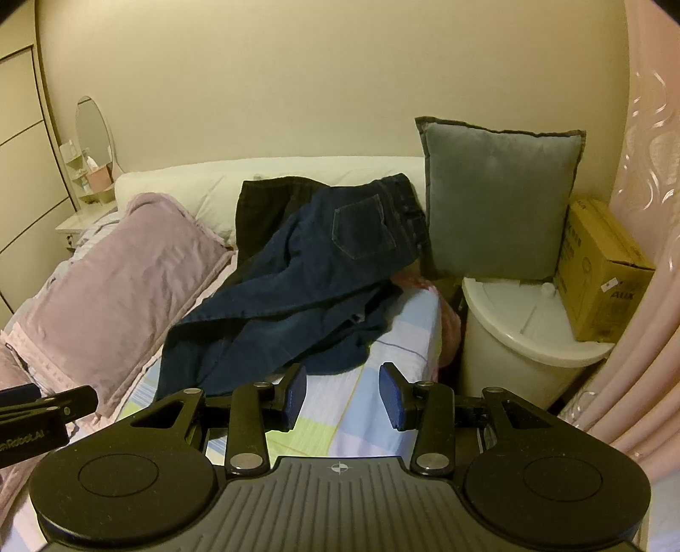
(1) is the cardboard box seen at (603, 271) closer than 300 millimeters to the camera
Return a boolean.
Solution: false
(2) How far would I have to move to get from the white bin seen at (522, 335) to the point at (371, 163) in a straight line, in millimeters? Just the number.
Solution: 600
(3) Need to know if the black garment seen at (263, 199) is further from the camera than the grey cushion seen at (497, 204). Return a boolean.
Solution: true
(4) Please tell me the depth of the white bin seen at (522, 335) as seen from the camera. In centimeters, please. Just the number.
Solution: 64.7
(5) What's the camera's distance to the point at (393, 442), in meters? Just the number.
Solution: 0.528
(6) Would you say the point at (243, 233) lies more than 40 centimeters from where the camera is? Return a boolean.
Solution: true
